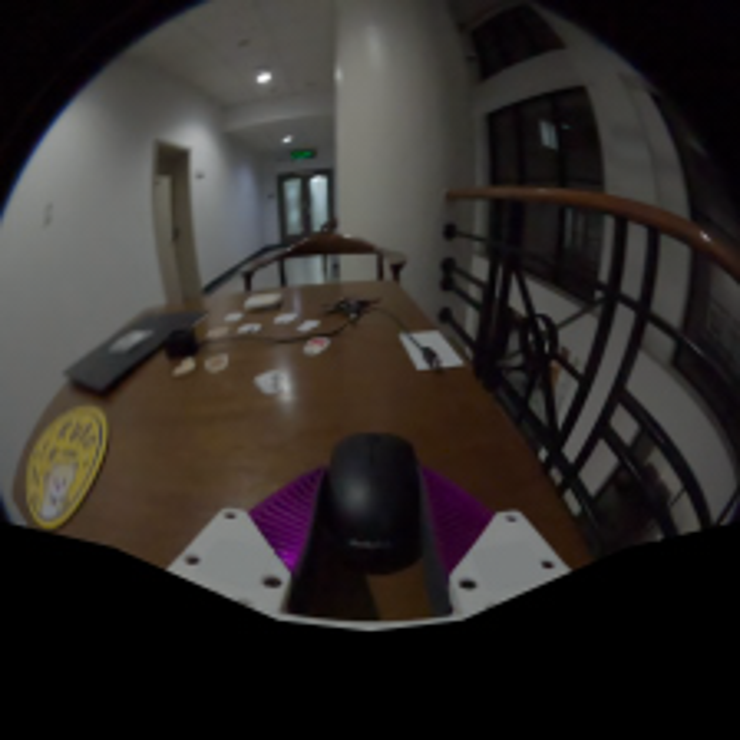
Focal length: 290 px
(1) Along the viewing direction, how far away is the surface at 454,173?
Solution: 48.0 in.
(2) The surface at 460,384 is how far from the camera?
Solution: 12.1 in.
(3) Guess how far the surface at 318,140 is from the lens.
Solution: 180.2 in.
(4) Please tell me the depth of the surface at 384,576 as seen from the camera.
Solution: 5.3 in.
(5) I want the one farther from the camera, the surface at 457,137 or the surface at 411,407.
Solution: The surface at 457,137.
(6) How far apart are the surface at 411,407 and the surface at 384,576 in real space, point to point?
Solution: 6.5 in.
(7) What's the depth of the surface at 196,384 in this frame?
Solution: 12.1 in.
